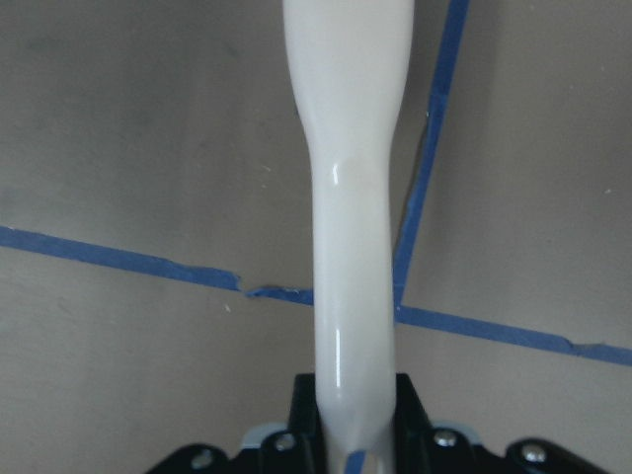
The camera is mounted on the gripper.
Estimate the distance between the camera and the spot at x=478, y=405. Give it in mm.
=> about 262 mm
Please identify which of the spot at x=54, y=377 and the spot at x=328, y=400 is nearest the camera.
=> the spot at x=328, y=400
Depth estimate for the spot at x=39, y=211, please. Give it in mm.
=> about 231 mm
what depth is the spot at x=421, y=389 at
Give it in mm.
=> about 258 mm
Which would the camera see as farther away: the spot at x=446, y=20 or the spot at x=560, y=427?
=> the spot at x=560, y=427
